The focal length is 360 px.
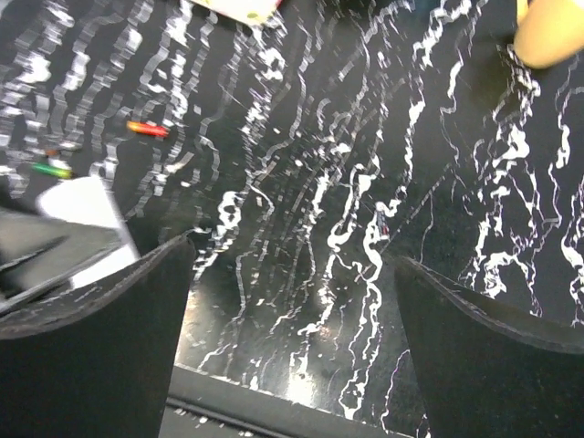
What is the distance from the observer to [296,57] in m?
0.449

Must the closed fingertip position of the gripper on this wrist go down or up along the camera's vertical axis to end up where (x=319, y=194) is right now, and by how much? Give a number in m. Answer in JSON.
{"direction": "up", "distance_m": 0.052}

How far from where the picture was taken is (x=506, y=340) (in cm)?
7.5

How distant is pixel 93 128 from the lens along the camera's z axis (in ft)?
1.449

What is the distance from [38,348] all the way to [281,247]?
13.59 inches

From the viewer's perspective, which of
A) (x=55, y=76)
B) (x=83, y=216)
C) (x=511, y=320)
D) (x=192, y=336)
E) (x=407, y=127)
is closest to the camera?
(x=511, y=320)

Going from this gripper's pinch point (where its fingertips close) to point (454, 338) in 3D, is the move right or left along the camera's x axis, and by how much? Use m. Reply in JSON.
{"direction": "right", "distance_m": 0.046}

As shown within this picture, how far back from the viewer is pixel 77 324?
79 millimetres

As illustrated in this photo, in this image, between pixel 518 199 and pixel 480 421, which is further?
pixel 518 199

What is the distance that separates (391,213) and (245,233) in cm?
16.9

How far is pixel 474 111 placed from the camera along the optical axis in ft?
1.405

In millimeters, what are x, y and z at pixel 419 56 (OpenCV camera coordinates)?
(155, -209, 444)

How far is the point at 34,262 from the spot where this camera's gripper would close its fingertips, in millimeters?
194

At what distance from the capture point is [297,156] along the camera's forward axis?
426 millimetres

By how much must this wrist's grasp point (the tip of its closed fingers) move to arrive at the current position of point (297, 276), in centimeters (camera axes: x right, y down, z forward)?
(0.3, 4.0, 25.3)

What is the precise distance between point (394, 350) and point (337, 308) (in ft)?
0.248

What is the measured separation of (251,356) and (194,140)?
26.0 cm

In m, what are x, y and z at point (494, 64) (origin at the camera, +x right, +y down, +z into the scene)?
(0.246, -0.197, 0.438)

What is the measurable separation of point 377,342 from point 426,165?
8.27 inches

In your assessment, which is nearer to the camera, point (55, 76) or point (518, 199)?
point (518, 199)

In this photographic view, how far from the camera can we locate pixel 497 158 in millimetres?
417

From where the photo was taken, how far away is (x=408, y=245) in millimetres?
403

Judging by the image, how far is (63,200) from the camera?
25.1 cm

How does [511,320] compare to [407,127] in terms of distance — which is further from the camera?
[407,127]

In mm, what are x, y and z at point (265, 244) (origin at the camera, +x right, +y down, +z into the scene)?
(-35, 24, 409)

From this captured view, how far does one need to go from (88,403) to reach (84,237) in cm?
20.4

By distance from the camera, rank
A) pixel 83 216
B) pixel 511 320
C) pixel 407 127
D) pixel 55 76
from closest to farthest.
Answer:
pixel 511 320, pixel 83 216, pixel 407 127, pixel 55 76
